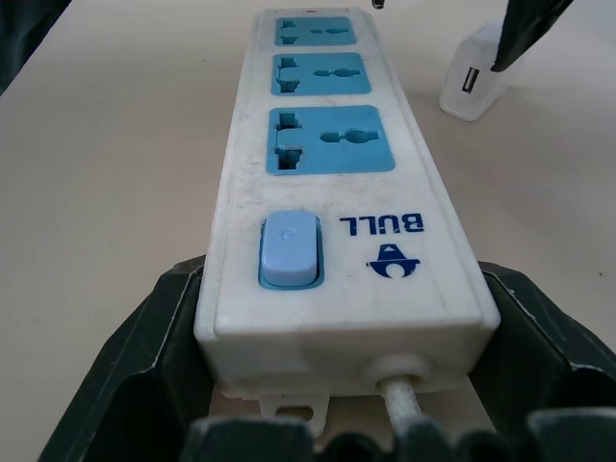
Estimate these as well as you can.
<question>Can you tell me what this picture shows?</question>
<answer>A white power strip with blue sockets and a light blue switch sits between dark gripper fingers over a pale surface, with a small white USB charger near the top right.</answer>
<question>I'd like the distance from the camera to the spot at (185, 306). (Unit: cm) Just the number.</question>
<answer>6.7</answer>
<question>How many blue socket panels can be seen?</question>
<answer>There are three blue socket panels in view.</answer>
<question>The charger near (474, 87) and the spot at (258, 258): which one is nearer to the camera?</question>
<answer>spot at (258, 258)</answer>
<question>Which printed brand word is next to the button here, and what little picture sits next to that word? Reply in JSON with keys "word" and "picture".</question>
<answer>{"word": "BULL", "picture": "a dark blue bull's head logo"}</answer>
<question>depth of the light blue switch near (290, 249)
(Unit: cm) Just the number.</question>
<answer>7.0</answer>
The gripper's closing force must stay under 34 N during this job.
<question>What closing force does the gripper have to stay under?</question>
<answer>The gripper has to stay under 34 N.</answer>
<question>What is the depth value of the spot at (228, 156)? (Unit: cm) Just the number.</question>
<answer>9.8</answer>
